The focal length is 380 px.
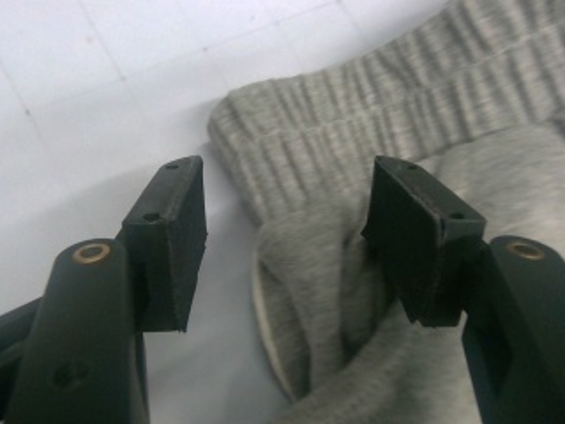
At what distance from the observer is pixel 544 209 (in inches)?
4.62

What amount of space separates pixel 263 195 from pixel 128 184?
0.042 metres

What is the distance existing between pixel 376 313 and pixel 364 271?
0.040ft

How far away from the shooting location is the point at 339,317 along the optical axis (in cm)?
10.4

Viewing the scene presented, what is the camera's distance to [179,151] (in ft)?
0.398

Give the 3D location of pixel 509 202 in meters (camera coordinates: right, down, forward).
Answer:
(0.067, -0.003, 0.116)

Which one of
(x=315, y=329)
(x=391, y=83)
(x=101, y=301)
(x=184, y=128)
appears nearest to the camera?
(x=101, y=301)

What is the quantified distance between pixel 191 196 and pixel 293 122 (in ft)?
0.162

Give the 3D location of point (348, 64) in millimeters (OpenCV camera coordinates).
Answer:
(25, -56, 145)

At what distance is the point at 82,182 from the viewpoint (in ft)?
0.366

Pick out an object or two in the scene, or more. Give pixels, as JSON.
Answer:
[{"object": "elastic band", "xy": [318, 168]}]

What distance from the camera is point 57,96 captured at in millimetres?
115

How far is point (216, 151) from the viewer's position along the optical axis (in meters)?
0.124

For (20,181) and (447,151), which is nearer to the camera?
(20,181)

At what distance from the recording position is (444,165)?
13.2 centimetres

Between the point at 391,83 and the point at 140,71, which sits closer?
the point at 140,71

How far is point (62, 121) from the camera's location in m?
0.114

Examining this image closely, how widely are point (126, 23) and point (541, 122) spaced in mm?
157
